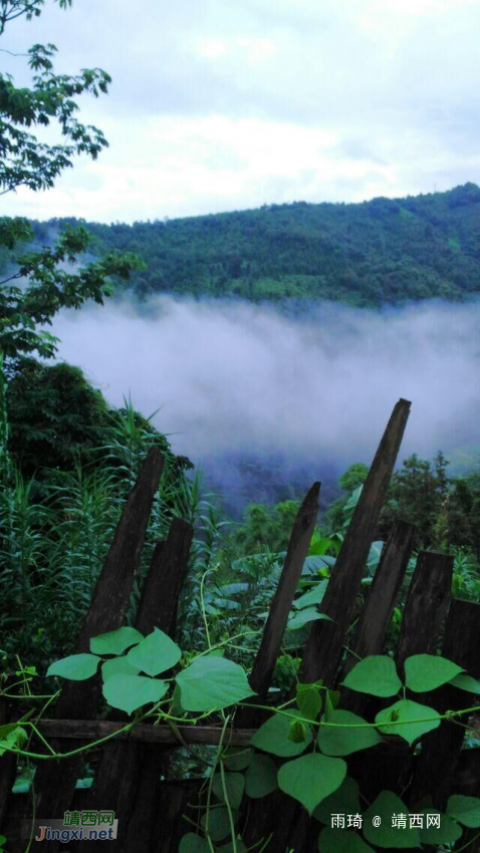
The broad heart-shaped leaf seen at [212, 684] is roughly 0.1 m across.
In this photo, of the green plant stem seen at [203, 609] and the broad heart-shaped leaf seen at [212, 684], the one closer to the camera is the broad heart-shaped leaf.
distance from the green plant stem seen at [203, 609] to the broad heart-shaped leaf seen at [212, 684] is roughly 0.3 m
